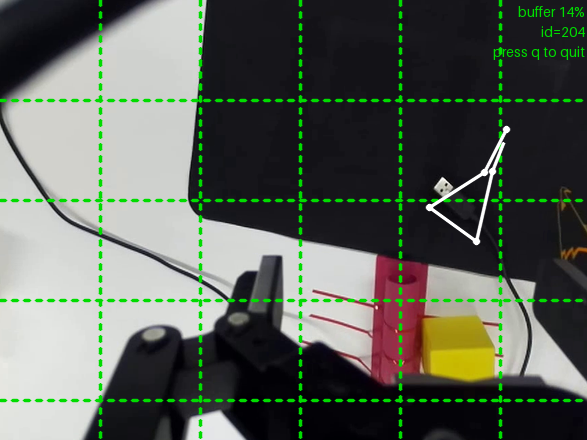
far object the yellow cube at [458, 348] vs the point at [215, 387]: the yellow cube at [458, 348]
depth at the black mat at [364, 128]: 37.4 centimeters
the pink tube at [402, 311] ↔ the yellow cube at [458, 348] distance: 5.2 centimeters
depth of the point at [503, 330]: 41.7 centimeters
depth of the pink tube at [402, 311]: 39.6 centimeters
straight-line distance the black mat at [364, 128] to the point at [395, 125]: 2.3 centimeters
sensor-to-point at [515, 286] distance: 40.2 centimeters
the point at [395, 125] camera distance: 37.0 centimeters
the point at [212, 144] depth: 39.7 centimeters
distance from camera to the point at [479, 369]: 37.3 centimeters
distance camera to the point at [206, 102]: 38.7 centimeters
